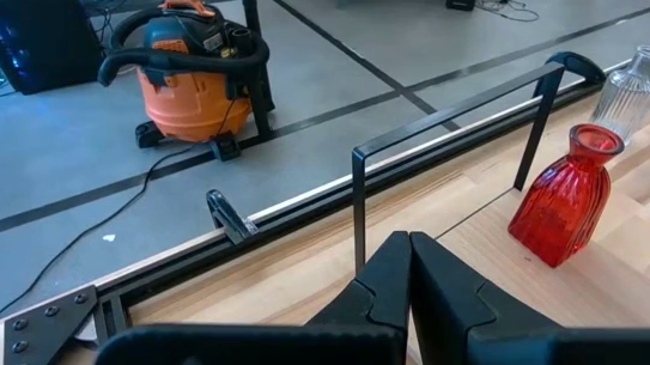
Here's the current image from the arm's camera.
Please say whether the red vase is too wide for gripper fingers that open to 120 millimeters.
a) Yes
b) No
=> b
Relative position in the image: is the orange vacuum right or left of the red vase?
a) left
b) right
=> a
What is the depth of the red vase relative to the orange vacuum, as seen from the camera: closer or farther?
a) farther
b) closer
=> b
